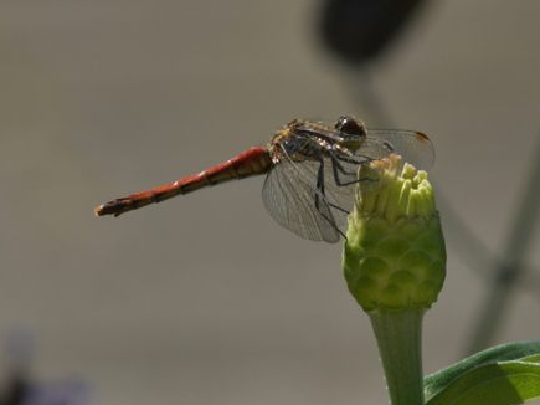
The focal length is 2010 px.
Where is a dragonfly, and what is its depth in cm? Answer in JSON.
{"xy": [301, 173], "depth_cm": 31.1}
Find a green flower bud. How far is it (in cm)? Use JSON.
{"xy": [394, 239], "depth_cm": 23.5}
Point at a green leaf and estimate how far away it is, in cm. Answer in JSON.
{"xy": [492, 399], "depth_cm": 22.3}
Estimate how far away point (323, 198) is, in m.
0.300
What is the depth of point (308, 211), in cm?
30.4
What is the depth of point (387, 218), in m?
0.235
